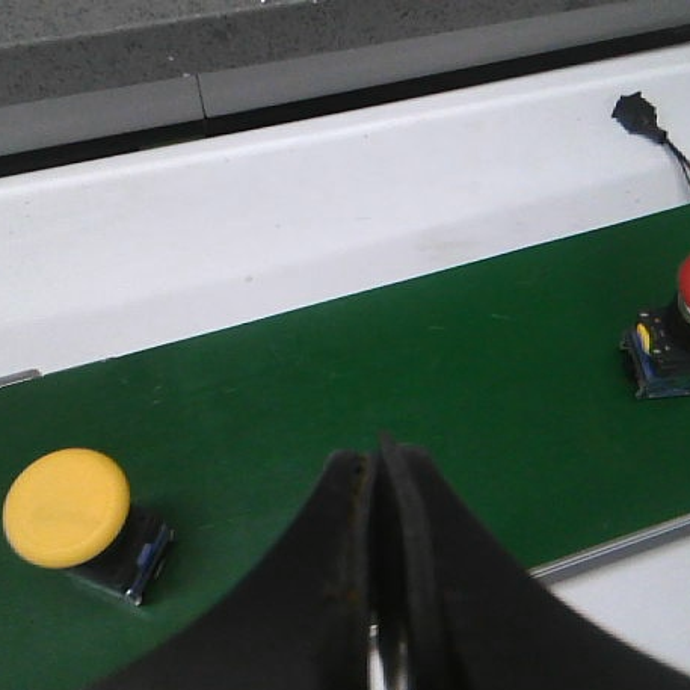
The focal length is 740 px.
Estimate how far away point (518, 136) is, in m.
0.506
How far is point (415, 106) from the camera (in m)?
0.517
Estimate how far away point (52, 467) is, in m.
0.248
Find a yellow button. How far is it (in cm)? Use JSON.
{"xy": [67, 505], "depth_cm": 24.2}
